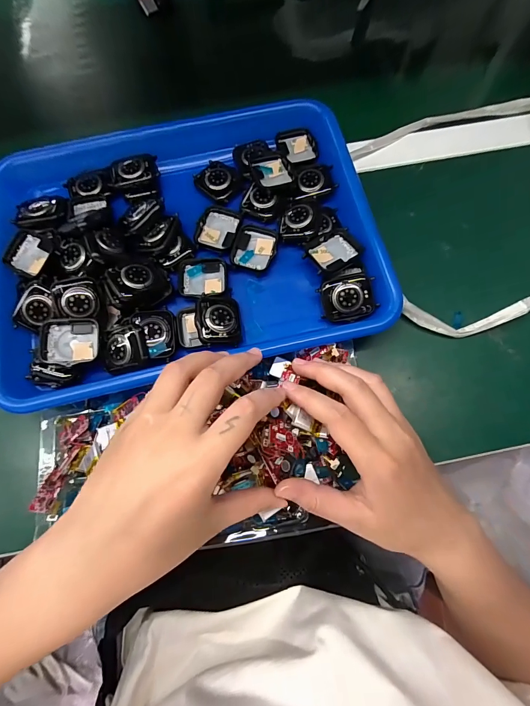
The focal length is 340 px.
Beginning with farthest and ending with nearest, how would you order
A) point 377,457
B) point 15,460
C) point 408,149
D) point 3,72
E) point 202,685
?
point 3,72 → point 408,149 → point 15,460 → point 202,685 → point 377,457

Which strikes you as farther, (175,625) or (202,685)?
(175,625)

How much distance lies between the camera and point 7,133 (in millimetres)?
1367

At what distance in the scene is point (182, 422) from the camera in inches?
7.01

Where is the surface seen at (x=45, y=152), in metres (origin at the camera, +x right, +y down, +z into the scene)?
(-0.214, -0.195, 0.330)

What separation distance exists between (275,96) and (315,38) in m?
0.372

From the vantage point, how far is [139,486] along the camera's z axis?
170 mm

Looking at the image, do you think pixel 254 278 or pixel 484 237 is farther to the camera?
pixel 484 237

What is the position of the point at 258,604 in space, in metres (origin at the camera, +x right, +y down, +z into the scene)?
(-0.006, 0.233, 0.313)

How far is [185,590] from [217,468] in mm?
224

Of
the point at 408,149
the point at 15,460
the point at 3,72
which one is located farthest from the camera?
the point at 3,72

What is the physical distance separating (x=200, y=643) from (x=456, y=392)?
33.5cm

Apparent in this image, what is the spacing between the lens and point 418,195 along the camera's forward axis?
1.488 ft

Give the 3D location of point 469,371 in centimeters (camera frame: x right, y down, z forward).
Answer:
(18.2, 1.7, 30.3)

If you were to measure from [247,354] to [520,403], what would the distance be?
0.245 meters

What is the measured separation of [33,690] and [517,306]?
1.025 meters

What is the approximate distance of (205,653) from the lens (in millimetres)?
320

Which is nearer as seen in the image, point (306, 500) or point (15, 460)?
point (306, 500)

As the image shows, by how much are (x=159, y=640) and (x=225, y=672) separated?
121 millimetres

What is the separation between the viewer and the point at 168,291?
0.948 feet

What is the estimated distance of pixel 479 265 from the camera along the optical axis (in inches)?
15.90

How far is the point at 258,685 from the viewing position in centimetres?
22.1

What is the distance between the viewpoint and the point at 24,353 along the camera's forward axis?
0.915ft
